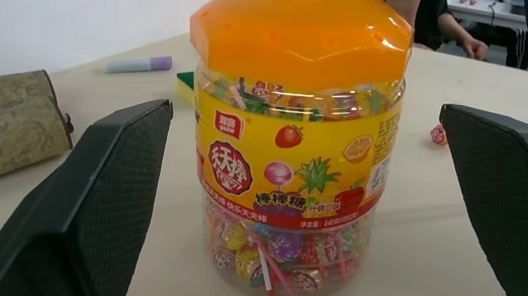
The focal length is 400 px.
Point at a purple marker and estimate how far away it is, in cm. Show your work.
Position in the image: (140, 63)
Edges: (105, 66), (172, 63)
Size in the image = √((172 − 105)² + (66 − 63)²) = 67 px
Real size ≈ 9.4 cm
Depth = focal length × real size / size in the image = 400 × 9.4 / 67 = 56.1 cm
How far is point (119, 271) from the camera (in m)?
0.07
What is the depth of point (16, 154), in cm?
32.9
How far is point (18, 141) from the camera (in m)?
0.33
